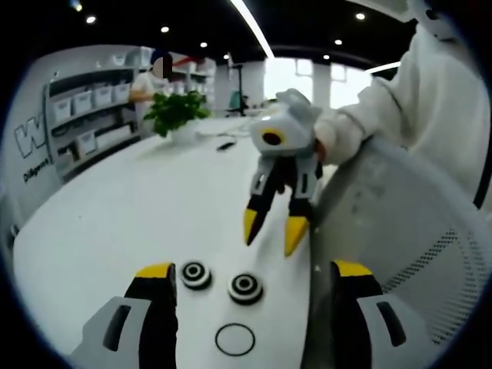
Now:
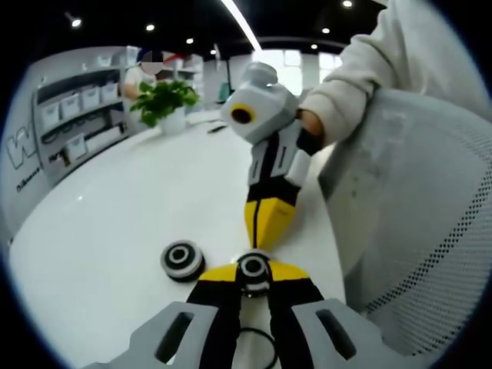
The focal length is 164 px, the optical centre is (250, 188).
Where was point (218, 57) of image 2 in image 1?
[231, 65]
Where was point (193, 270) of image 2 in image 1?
[203, 282]
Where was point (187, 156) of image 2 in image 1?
[198, 175]
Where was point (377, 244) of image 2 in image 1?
hidden
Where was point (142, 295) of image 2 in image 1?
hidden
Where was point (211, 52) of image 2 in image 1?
[224, 57]
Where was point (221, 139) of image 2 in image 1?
[231, 156]
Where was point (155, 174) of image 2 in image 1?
[169, 191]
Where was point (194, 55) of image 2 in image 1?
[207, 59]
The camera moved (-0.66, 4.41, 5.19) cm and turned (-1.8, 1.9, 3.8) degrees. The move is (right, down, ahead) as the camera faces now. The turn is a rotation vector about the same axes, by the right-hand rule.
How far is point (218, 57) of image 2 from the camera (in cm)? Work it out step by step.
Match in image 1: (231, 65)
Lens distortion: too large to triangulate
Depth by eye ≈ 153.8 cm
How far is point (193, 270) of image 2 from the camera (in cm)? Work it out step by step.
Match in image 1: (203, 282)
Lens distortion: too large to triangulate
Depth by eye ≈ 12.4 cm
